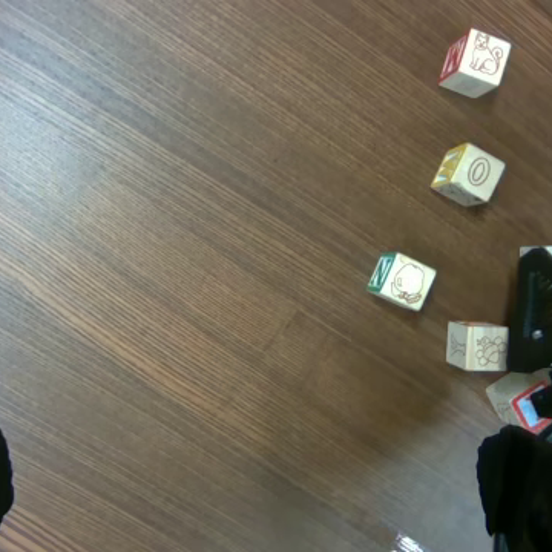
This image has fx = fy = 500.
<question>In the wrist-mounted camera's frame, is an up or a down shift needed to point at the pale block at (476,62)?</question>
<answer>up</answer>
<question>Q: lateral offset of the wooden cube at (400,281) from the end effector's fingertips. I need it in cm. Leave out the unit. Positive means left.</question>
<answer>-9.7</answer>
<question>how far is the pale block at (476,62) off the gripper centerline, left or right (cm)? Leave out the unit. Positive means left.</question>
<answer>-14.7</answer>
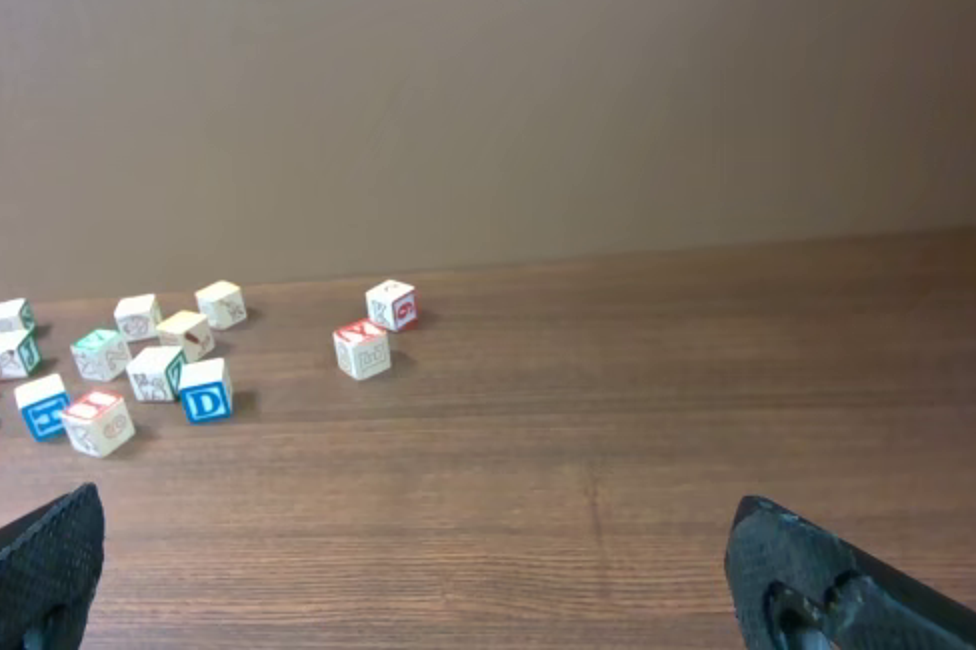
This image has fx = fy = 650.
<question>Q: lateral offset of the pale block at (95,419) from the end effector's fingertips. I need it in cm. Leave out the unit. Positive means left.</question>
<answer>20.7</answer>
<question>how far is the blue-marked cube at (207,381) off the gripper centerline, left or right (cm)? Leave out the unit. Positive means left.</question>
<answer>14.3</answer>
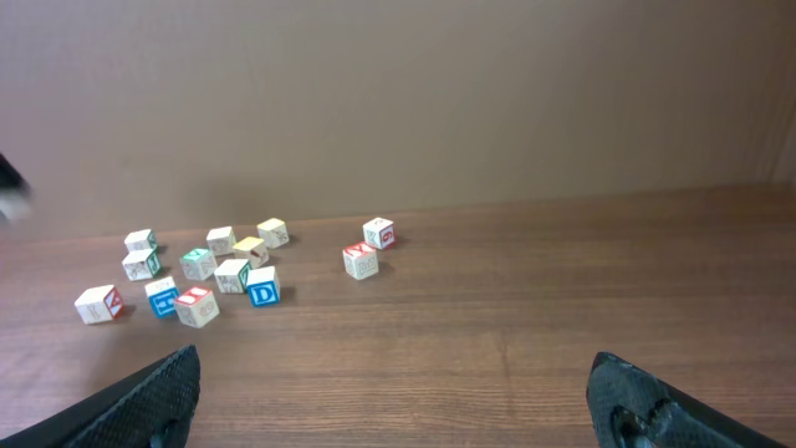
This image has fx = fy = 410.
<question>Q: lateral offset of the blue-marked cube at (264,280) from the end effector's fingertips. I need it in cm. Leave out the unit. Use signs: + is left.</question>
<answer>14.3</answer>
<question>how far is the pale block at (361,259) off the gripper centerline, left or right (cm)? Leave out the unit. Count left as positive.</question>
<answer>4.0</answer>
